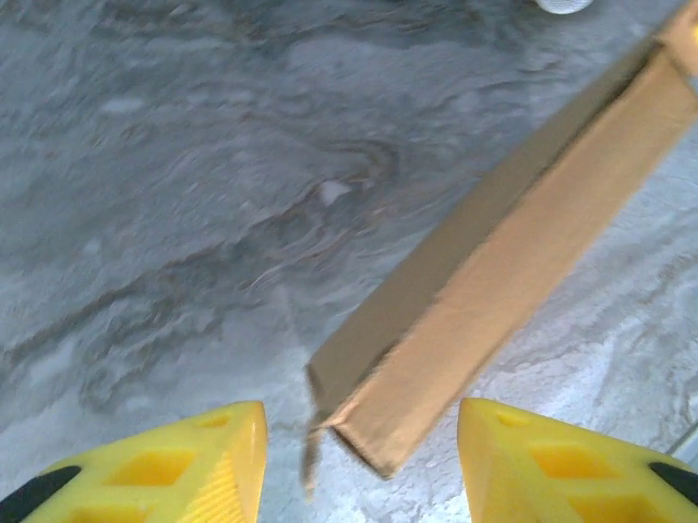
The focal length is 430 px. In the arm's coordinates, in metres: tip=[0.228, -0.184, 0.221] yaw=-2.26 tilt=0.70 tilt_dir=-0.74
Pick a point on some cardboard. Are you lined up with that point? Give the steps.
Cardboard: pixel (404, 356)
Where the gripper would land, going straight down: (354, 404)
Offset right in the image: about 0.018 m
Offset up in the image: about 0.016 m
Image right, in the arm's axes = (cos(yaw), sin(yaw)) = (cos(-2.26), sin(-2.26)) = (-0.636, -0.772)
Image up, in the arm's axes = (-sin(yaw), cos(yaw)) = (0.772, -0.636)
Move = offset right * image right + offset up * image up = 0.018 * (-0.636, -0.772) + 0.016 * (0.772, -0.636) = (0.001, -0.024) m
Goal = tip + move = (0.228, -0.184) + (0.001, -0.024) = (0.229, -0.208) m
Length of the move = sqrt(0.001^2 + (-0.024)^2) = 0.024 m
Lined up (within 0.02 m)? 0.024 >= 0.02, so no
